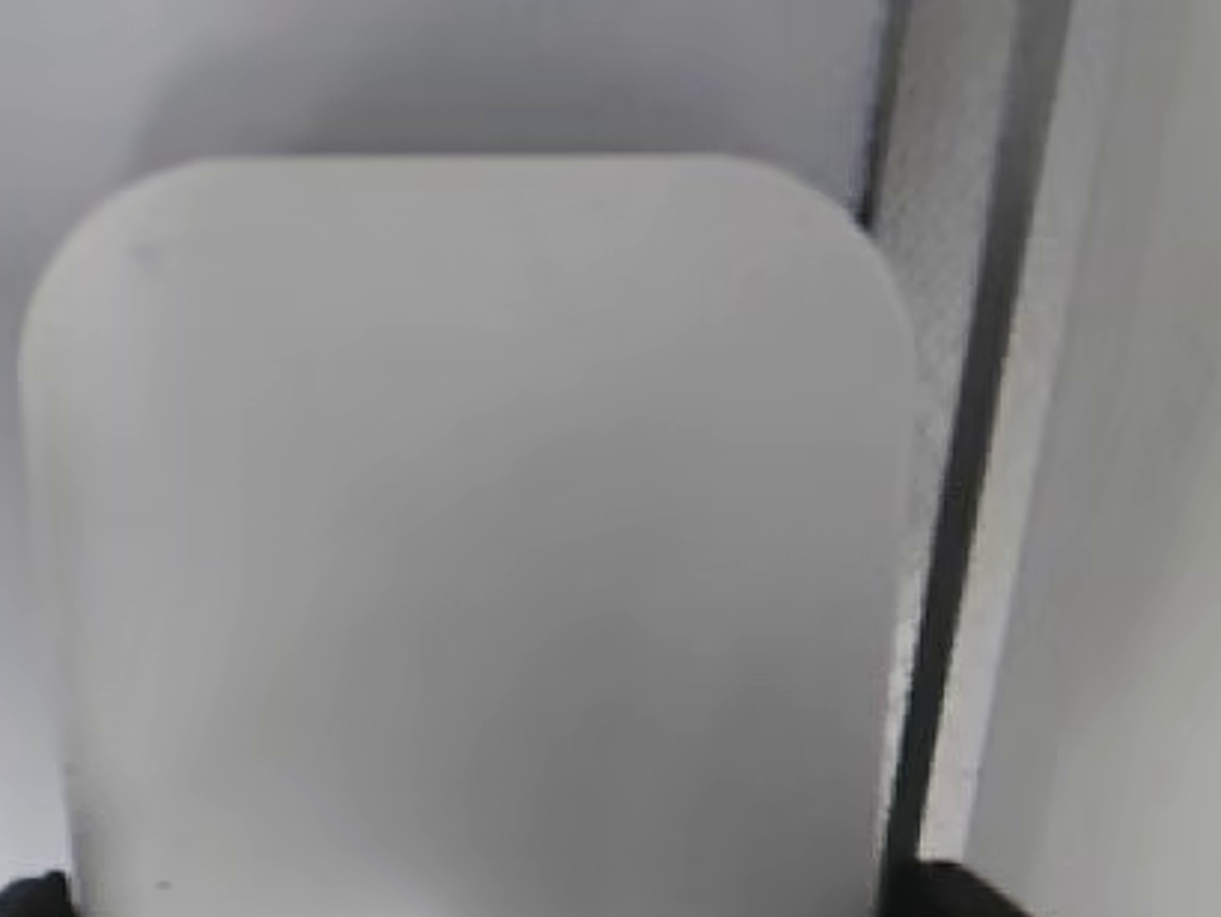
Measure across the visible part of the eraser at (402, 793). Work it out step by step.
Actual size ≈ 6.1 cm
Opposite edges: (69, 793), (882, 793)
Size in pixels = 882 - 69 = 813 px
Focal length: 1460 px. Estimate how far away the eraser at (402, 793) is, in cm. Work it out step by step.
Depth = focal length × actual size / size in pixels = 1460 × 6.1 / 813 = 11.0 cm
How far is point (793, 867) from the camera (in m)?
0.11
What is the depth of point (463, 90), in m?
0.12
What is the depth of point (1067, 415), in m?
0.14
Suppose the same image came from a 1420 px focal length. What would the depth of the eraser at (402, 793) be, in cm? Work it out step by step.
Depth = focal length × actual size / size in pixels = 1420 × 6.1 / 813 = 10.7 cm
